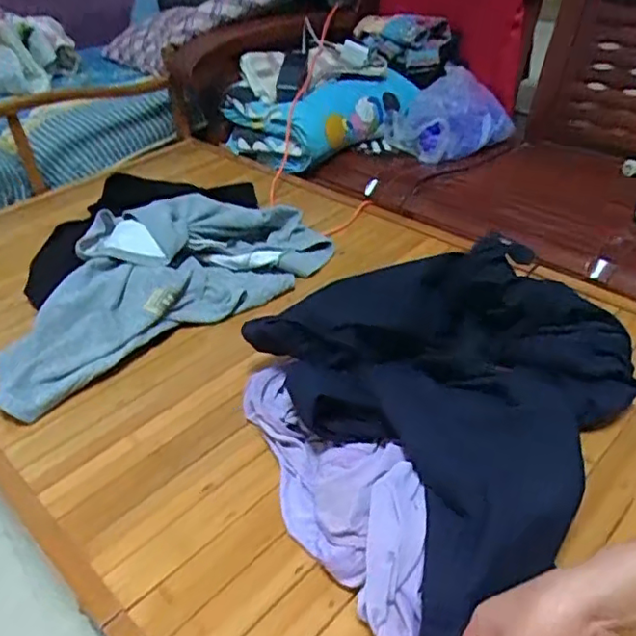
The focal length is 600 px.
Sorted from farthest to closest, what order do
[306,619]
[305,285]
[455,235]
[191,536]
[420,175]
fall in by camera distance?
[420,175]
[455,235]
[305,285]
[191,536]
[306,619]

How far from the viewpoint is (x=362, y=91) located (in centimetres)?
123.7

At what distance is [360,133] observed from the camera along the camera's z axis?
1.292 meters

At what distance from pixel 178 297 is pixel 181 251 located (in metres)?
0.085

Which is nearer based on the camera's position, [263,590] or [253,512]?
[263,590]

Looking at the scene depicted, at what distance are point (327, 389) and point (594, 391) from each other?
309 mm

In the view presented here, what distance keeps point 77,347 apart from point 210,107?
75.3cm

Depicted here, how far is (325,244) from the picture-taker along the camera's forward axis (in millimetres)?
1007

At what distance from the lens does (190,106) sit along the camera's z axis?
4.462ft

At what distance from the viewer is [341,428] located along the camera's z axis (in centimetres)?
64.9

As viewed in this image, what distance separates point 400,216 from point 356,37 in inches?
22.06

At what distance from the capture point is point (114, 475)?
68.8 cm

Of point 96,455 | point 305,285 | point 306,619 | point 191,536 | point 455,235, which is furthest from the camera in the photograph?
point 455,235

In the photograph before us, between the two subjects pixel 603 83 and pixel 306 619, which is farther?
pixel 603 83

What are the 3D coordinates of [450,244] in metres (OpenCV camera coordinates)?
(0.228, -0.127, 1.031)

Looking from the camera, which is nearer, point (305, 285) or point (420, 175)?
point (305, 285)

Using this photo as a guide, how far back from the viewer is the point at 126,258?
0.861 metres

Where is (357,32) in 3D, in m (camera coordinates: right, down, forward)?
(0.090, -0.661, 1.387)

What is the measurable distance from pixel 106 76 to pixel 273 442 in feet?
4.160

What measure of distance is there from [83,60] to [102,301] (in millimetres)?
1020

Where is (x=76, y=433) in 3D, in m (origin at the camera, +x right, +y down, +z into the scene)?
(-0.295, 0.141, 0.733)

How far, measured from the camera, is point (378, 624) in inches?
19.98

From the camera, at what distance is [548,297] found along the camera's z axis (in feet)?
2.426
